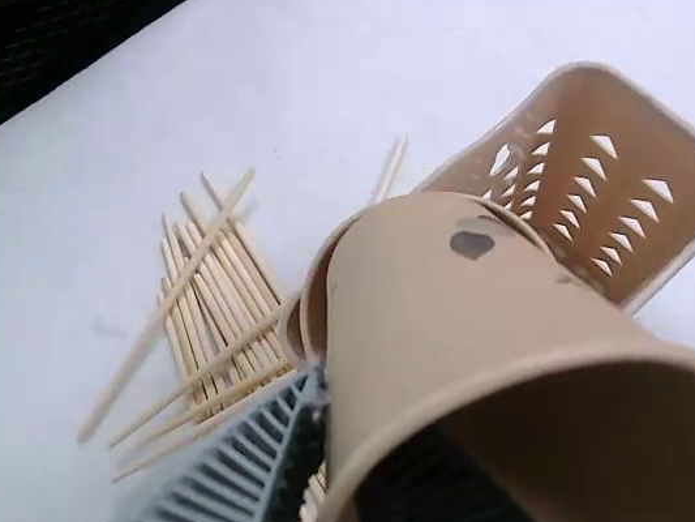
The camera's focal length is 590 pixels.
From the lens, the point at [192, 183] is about 0.367 metres away.
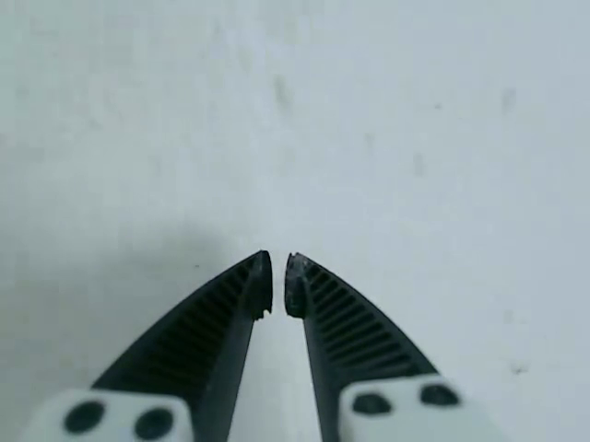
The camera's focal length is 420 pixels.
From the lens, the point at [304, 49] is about 0.172 metres away.
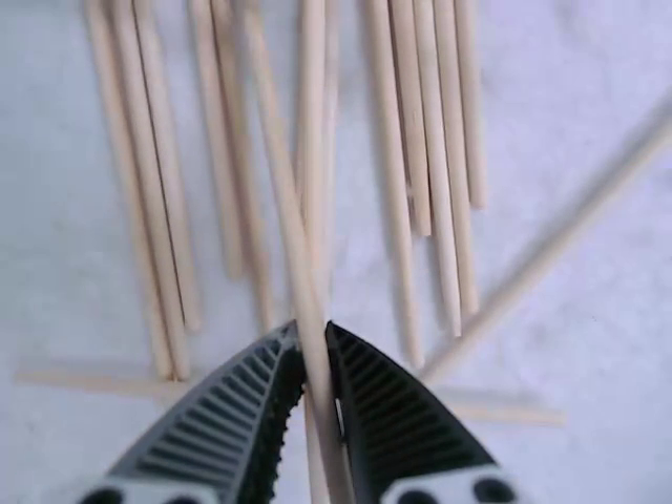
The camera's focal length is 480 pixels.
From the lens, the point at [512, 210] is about 0.152 metres away.
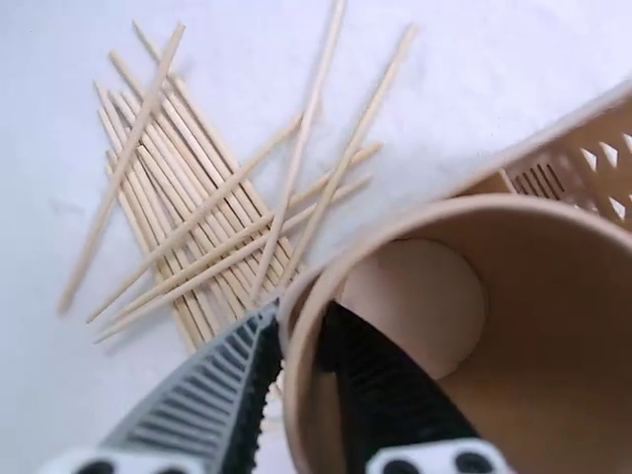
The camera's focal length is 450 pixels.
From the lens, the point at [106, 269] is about 0.275 metres away.
